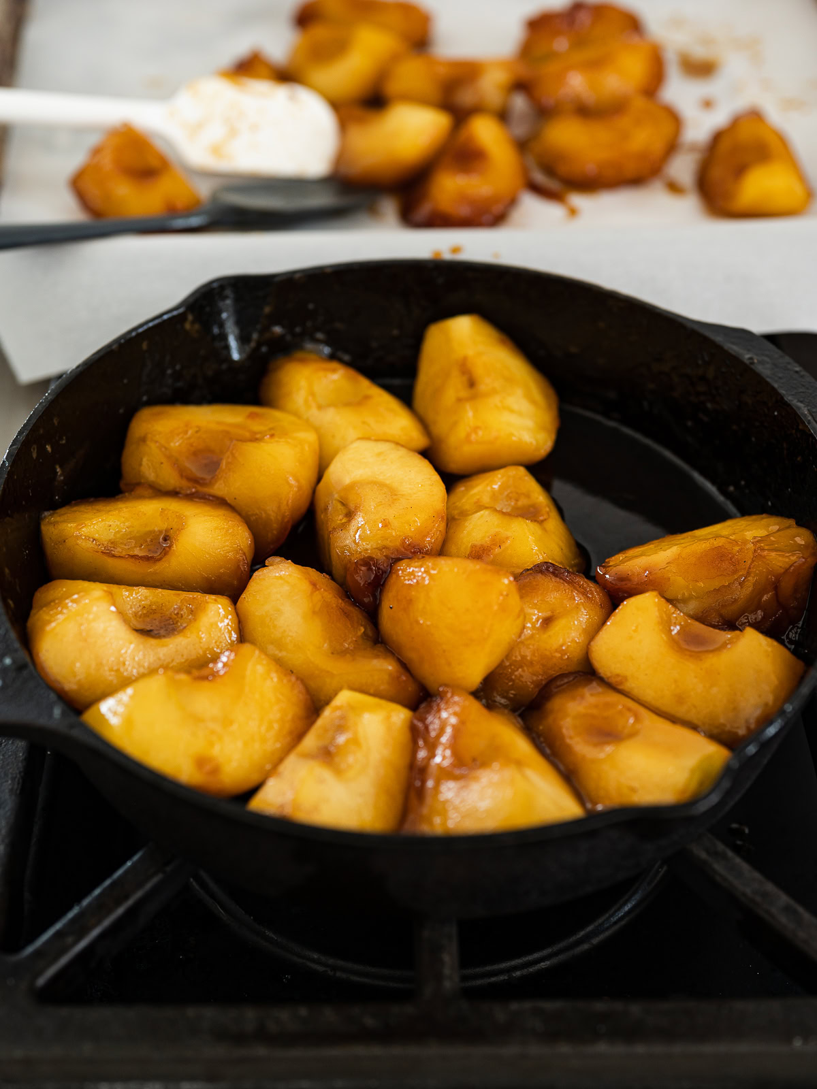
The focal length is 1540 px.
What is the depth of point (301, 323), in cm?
61.8
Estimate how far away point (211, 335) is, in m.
0.597
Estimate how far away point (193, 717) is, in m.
0.448
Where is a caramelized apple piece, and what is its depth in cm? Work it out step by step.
Pixel: (210, 721)
Endpoints: (92, 727), (314, 712)
Size in pixels = √((314 − 92)² + (727 − 712)²) = 223 px
True size ≈ 6.5 cm
Distance = focal length × true size ÷ size in pixels = 1540 × 6.5 ÷ 223 = 44.9 cm
